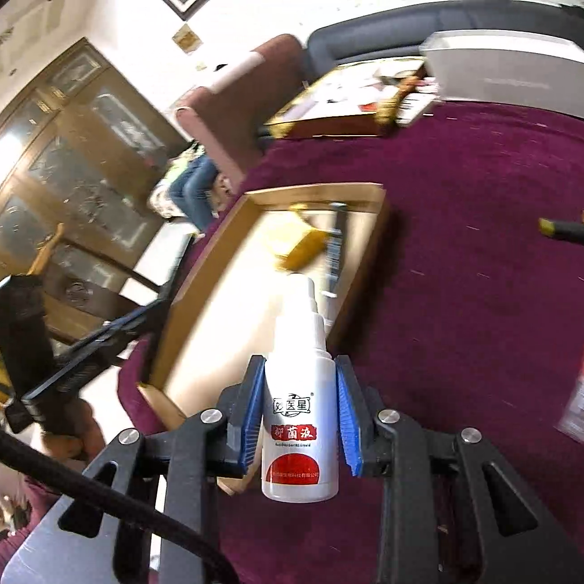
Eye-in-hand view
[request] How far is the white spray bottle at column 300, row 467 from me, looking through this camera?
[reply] 3.3 inches
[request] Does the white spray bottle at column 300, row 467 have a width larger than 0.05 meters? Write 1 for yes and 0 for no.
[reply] 0
